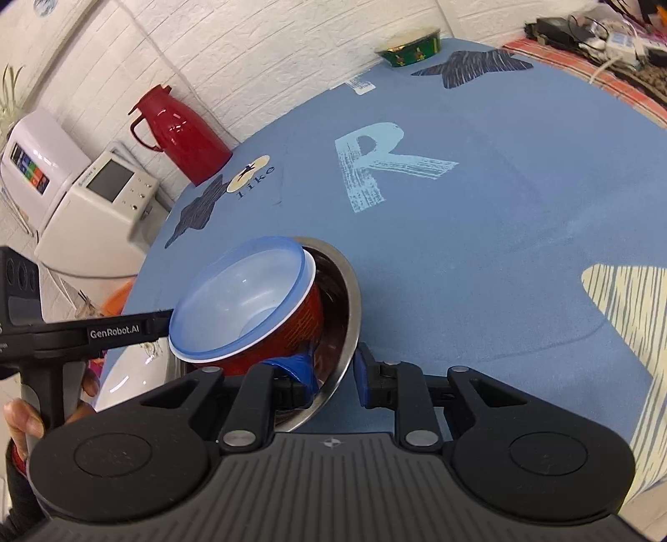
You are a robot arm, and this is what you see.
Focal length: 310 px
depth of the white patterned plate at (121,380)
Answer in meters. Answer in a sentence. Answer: Measured from the camera, the white patterned plate at (121,380) is 0.302 m away.
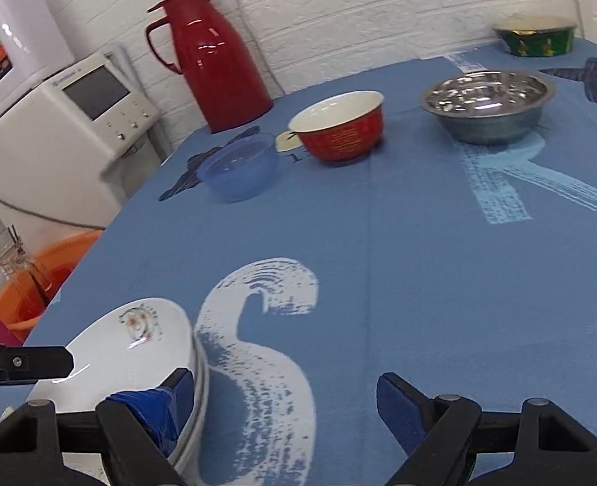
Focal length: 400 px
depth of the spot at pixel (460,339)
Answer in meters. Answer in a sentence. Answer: Measured from the camera, the spot at pixel (460,339) is 0.212 m away.
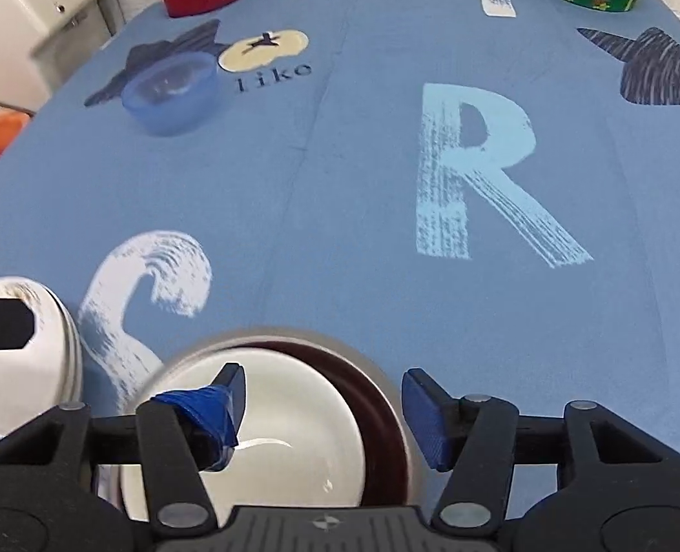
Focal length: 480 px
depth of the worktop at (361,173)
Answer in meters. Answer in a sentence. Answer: Measured from the camera, the worktop at (361,173) is 0.357 m away.
